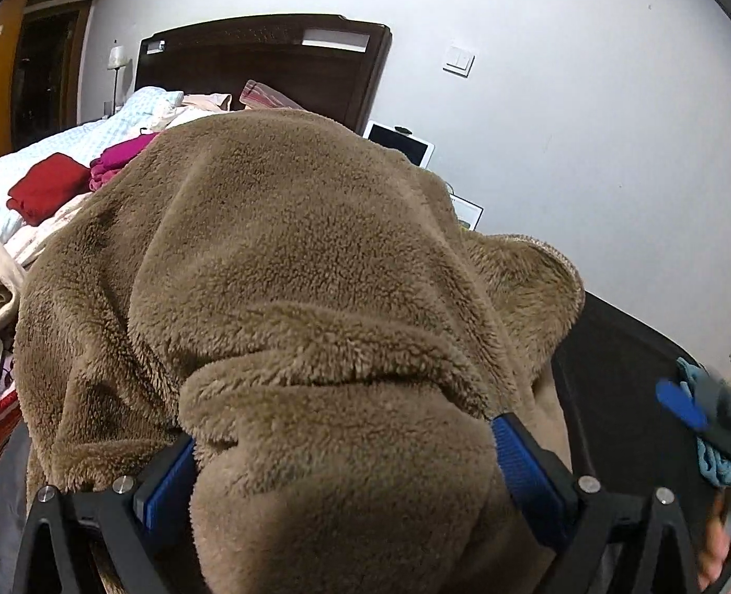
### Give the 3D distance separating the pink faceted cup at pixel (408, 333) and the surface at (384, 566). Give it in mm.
This photo doesn't show any pink faceted cup.

### Less than 200 mm from the camera: is that where the surface at (588, 348) is?
No.

### What's the z-distance of the surface at (230, 331) from the camera (mm)?
77 mm.

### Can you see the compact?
No.

### Find the distance between the surface at (144, 424) and the brown fleece garment at pixel (311, 281). Give it in mm.
80 mm.

